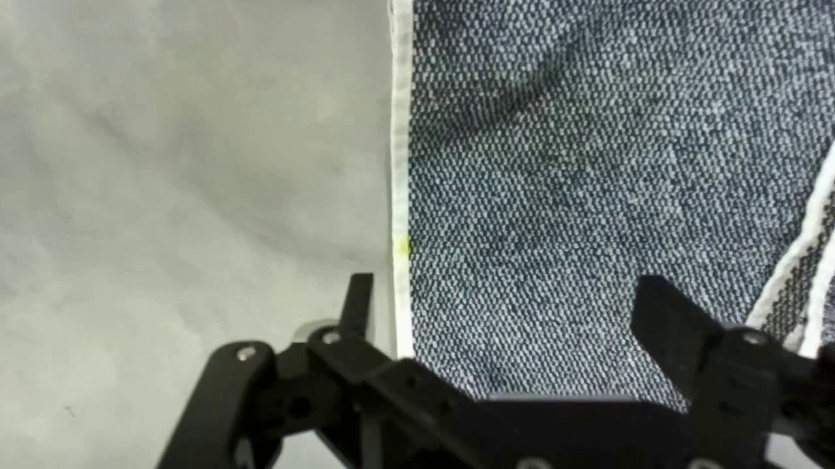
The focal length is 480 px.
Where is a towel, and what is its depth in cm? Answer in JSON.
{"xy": [554, 195], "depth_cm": 23.4}
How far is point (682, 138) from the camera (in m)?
0.220
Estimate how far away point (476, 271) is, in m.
0.246
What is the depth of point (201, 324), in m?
0.271
